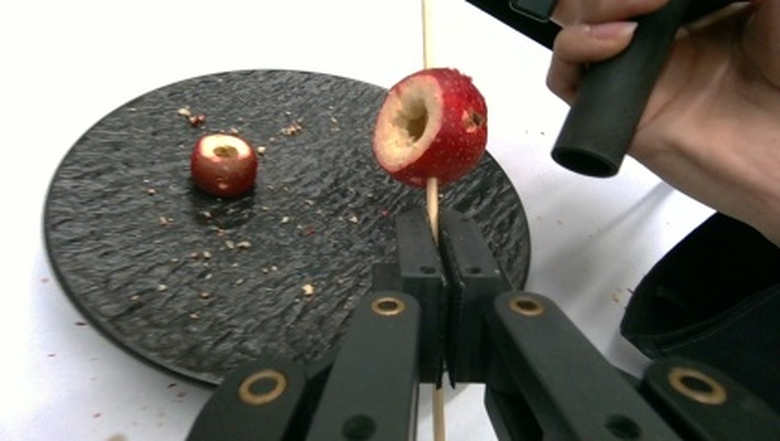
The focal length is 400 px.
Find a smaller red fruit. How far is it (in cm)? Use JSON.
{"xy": [223, 160], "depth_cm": 17.6}
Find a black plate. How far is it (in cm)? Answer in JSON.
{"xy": [201, 309], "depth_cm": 13.7}
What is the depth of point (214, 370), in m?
0.118
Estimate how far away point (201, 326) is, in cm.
13.1
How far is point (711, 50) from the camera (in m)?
0.134
